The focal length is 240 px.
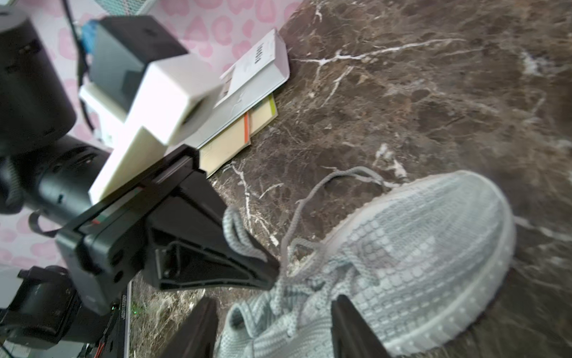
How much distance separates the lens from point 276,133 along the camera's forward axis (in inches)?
15.16

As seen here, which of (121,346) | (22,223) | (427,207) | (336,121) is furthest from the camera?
(22,223)

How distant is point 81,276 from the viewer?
0.12m

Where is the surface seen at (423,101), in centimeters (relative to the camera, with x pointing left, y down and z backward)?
(-13.9, -7.4, -25.3)

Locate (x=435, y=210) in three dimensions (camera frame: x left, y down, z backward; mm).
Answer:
(-99, 19, -168)

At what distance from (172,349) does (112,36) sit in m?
0.11

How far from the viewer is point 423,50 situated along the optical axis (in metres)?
0.29

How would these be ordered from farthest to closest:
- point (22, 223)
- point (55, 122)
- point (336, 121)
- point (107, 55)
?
point (22, 223) → point (336, 121) → point (55, 122) → point (107, 55)

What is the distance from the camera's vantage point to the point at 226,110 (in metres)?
0.45

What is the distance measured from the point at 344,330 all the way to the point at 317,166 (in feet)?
0.74

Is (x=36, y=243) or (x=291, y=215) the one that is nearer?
(x=291, y=215)

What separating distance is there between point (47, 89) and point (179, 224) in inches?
3.93

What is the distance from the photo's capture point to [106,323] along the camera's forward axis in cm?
38.2

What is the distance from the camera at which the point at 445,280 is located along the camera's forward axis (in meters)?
0.15

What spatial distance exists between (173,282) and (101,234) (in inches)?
2.08

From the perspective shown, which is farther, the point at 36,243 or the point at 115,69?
the point at 36,243

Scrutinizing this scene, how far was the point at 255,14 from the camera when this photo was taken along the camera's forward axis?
1.958ft

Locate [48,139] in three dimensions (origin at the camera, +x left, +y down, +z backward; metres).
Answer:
(0.141, -0.022, -0.132)

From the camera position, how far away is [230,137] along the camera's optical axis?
1.475 ft

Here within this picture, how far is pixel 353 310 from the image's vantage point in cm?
8.6

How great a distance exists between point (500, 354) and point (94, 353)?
0.51m

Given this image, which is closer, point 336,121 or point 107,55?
point 107,55

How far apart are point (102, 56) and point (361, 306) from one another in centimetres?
18.3
